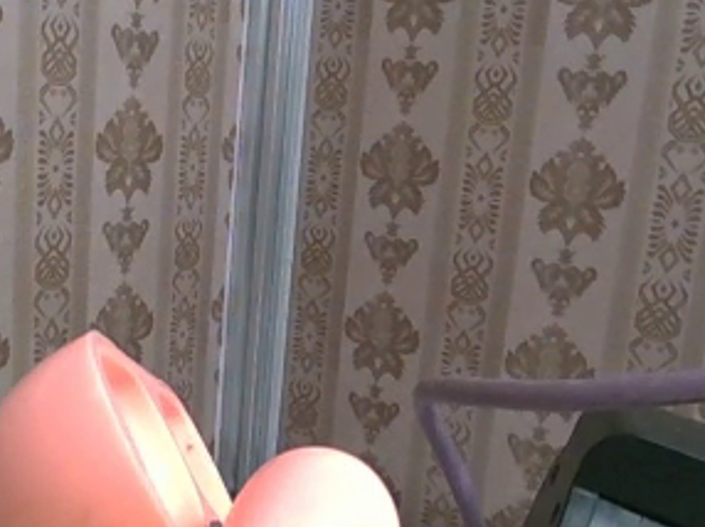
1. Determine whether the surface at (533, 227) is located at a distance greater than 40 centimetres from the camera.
yep
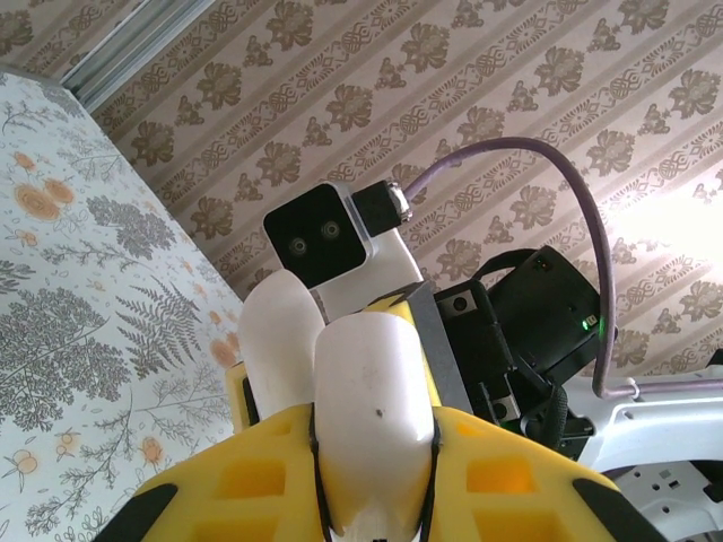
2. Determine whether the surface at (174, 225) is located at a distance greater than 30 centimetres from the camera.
yep
